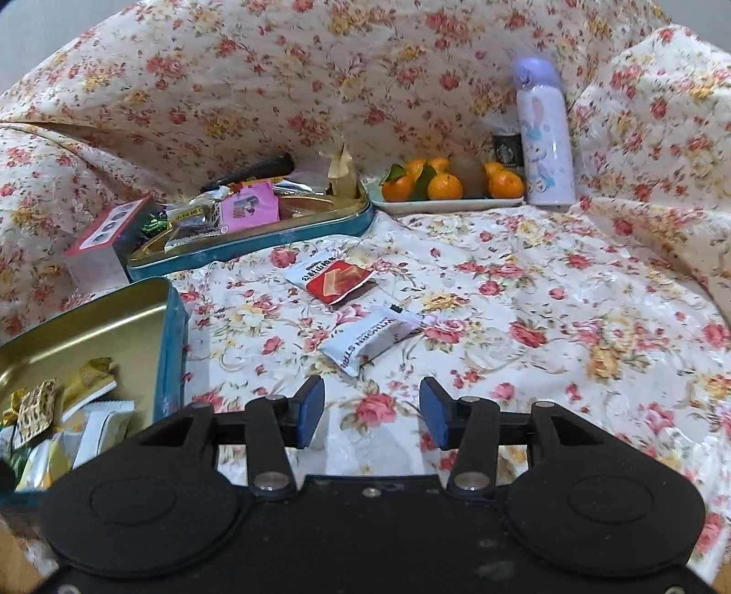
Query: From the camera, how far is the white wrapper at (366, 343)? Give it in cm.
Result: approx. 20.0 centimeters
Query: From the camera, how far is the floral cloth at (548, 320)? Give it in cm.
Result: approx. 21.6 centimeters
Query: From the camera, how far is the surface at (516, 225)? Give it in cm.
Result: approx. 31.9 centimeters
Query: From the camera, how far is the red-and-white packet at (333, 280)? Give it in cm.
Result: approx. 27.1 centimeters
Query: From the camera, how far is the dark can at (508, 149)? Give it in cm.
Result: approx. 39.8 centimeters
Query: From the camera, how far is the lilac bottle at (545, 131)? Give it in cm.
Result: approx. 33.1 centimeters
